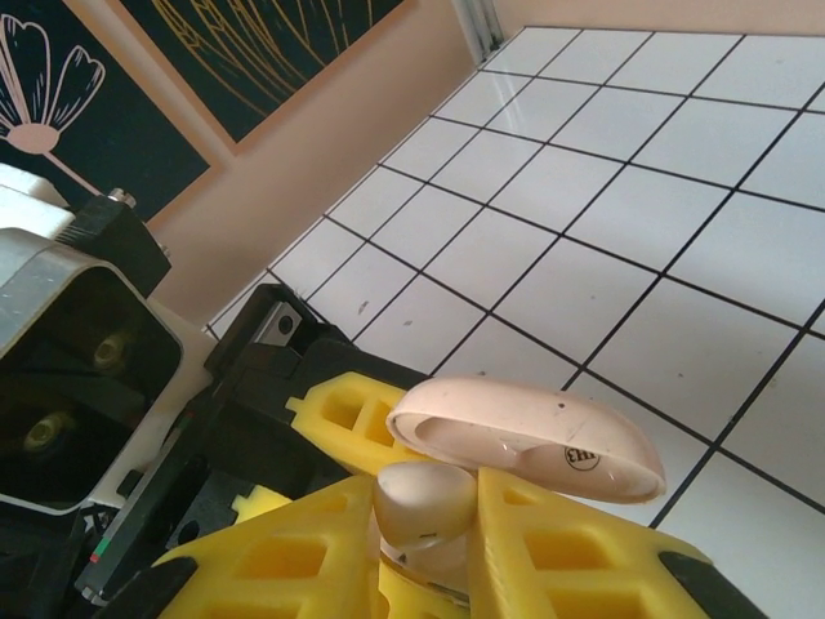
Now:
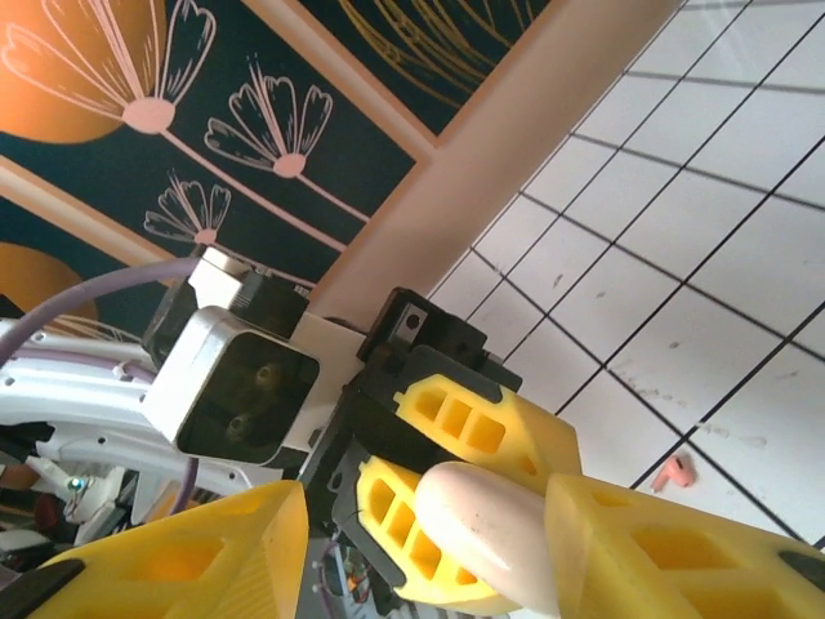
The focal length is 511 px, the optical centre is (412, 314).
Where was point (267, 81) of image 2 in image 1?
[6, 20]
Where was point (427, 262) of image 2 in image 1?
[214, 283]
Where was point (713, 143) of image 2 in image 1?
[511, 187]
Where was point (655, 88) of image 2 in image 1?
[459, 132]
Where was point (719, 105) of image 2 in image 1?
[515, 155]
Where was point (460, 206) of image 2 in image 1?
[258, 225]
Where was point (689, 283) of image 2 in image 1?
[494, 312]
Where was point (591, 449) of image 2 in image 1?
hidden
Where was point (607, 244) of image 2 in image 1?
[415, 272]
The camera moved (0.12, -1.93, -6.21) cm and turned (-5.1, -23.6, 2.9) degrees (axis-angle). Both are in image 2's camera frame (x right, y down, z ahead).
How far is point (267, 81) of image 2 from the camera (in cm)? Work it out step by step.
Same point in image 1: (6, 20)
Lens distortion: small
Corrected for the turn = (6, 20) rotated by (5.1, 23.6, -2.9) degrees = (254, 37)
Disparity in y = 37 − 81 = -44 px
Pixels from centre = 37 − 314 = -277 px
Depth = (focal length × move down − pixels from centre × move ahead) ÷ disparity = (511 × (-1.93) − (-277) × (-6.21)) ÷ (-44) = (-986.23 − 1720.17) ÷ (-44) = -2706.4 ÷ (-44) = 61.5 cm
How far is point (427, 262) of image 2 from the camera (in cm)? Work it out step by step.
Same point in image 1: (214, 283)
Lens distortion: small
Corrected for the turn = (214, 283) rotated by (5.1, 23.6, -2.9) degrees = (431, 244)
Disparity in y = 244 − 262 = -18 px
Pixels from centre = 244 − 314 = -70 px
Depth = (focal length × move down − pixels from centre × move ahead) ÷ disparity = (511 × (-1.93) − (-70) × (-6.21)) ÷ (-18) = (-986.23 − 434.7) ÷ (-18) = -1420.93 ÷ (-18) = 78.9 cm
